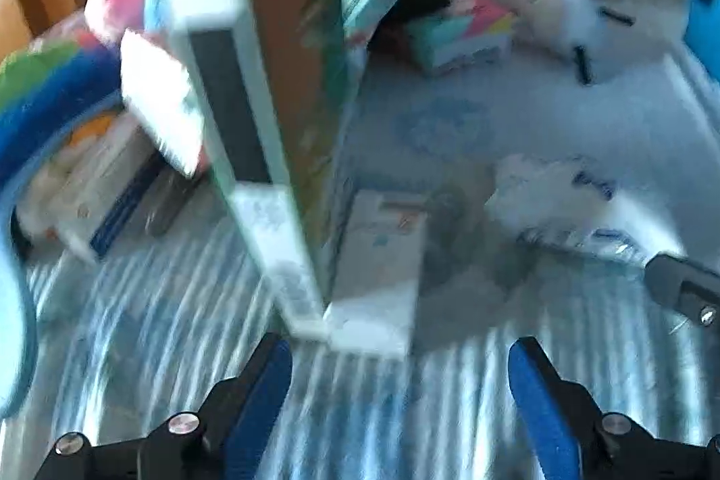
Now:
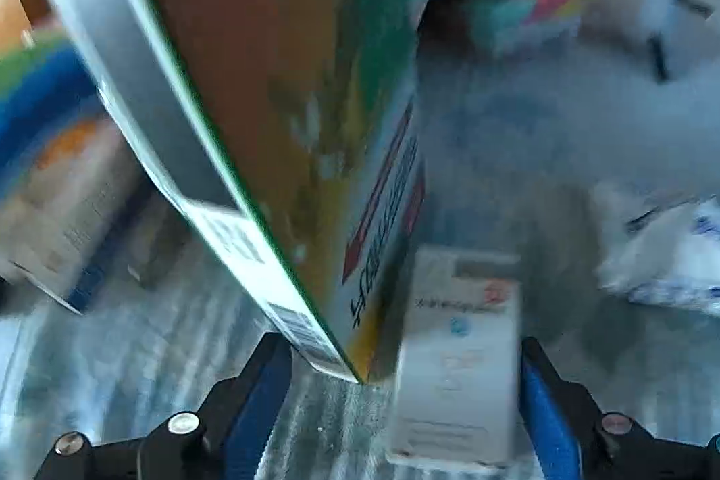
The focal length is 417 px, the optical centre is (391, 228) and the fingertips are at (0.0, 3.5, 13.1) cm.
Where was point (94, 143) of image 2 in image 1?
[119, 126]
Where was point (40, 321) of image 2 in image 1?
[62, 270]
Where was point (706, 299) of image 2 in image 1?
[593, 242]
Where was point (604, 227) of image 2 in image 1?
[508, 188]
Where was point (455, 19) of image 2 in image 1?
[401, 39]
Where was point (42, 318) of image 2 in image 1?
[63, 267]
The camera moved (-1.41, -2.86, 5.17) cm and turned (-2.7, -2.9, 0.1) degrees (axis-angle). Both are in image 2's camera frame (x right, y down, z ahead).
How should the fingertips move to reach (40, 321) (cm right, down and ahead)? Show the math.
Same point in image 1: (62, 270)
Lens distortion: too large to triangulate
Estimated depth ≈ 14.0 cm
Right of the camera ≈ -16.6 cm
Down from the camera ≈ 4.4 cm
Offset = (right, down, depth) - fingertips = (-16.6, 4.4, 14.0) - (0.0, 3.5, 13.1) = (-16.6, 0.9, 0.9) cm
Between the fingers? no
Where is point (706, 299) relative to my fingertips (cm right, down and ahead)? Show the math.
Same point in image 1: (593, 242)
Lens distortion: too large to triangulate
Estimated depth ≈ 12.3 cm
Right of the camera ≈ 11.9 cm
Down from the camera ≈ 2.7 cm
Offset = (right, down, depth) - fingertips = (11.9, 2.7, 12.3) - (0.0, 3.5, 13.1) = (11.9, -0.8, -0.8) cm
Between the fingers? no
